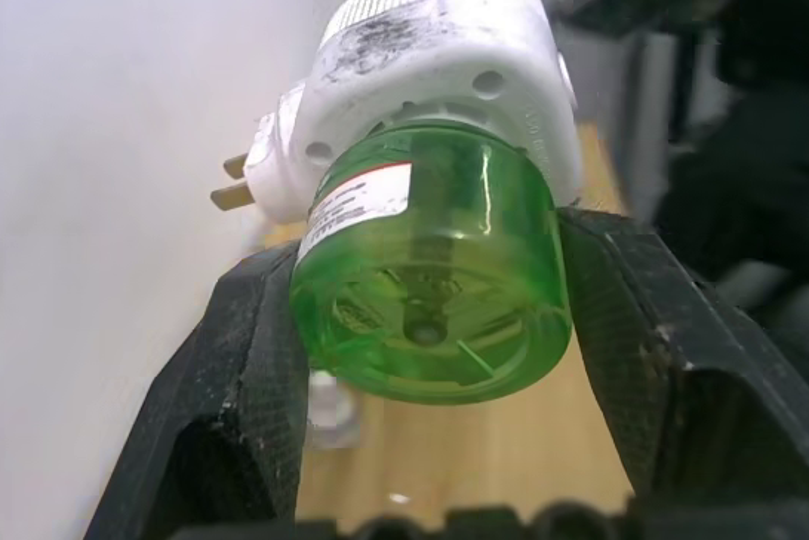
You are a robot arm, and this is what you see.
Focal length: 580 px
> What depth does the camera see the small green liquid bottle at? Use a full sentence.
Relative to the camera, the small green liquid bottle sits at a depth of 8.1 centimetres.
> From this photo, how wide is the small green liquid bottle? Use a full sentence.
Width-wise, the small green liquid bottle comes in at 4.0 centimetres.
